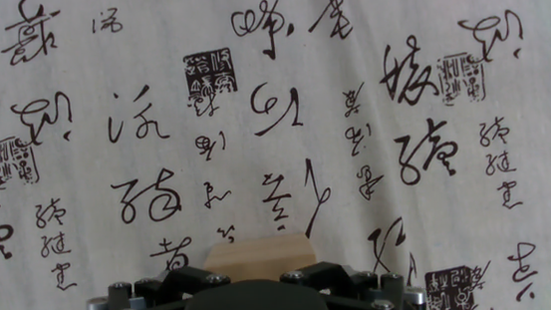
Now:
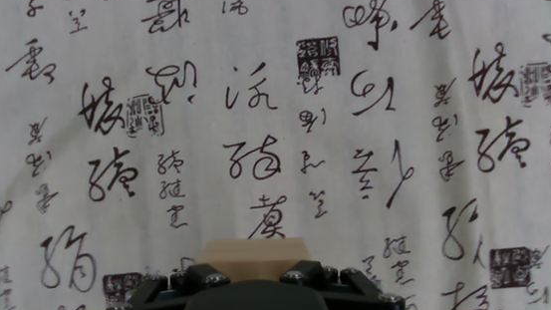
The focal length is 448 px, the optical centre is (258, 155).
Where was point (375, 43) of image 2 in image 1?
[271, 51]
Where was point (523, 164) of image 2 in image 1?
[452, 172]
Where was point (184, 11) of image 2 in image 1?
[49, 35]
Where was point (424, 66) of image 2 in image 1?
[330, 72]
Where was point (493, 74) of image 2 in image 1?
[408, 72]
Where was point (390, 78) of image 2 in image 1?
[293, 89]
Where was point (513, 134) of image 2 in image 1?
[437, 138]
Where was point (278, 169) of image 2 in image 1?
[178, 207]
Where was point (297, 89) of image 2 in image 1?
[189, 112]
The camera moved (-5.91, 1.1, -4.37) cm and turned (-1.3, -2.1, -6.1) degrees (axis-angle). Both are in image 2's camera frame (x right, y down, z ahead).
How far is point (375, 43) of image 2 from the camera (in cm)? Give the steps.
Match in image 1: (271, 51)
Lens distortion: small
With the camera's turn undone = (271, 51) rotated by (1.3, 2.1, 6.1) degrees = (299, 43)
Shift in x = 299 - 375 = -76 px
Pixels from centre = 299 - 258 = 41 px
Depth = (focal length * move right - pixels from centre * move ahead) / shift = (448 * (-5.91) - 41 * (-4.37)) / (-76) = (-2647.68 - (-179.17)) / (-76) = -2468.51 / (-76) = 32.5 cm
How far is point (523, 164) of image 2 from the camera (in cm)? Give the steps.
Match in image 1: (452, 172)
Lens distortion: small
With the camera's turn undone = (452, 172) rotated by (1.3, 2.1, 6.1) degrees = (469, 184)
Shift in x = 469 - 523 = -54 px
Pixels from centre = 469 - 258 = 211 px
Depth = (focal length * move right - pixels from centre * move ahead) / shift = (448 * (-5.91) - 211 * (-4.37)) / (-54) = (-2647.68 - (-922.07)) / (-54) = -1725.61 / (-54) = 32.0 cm
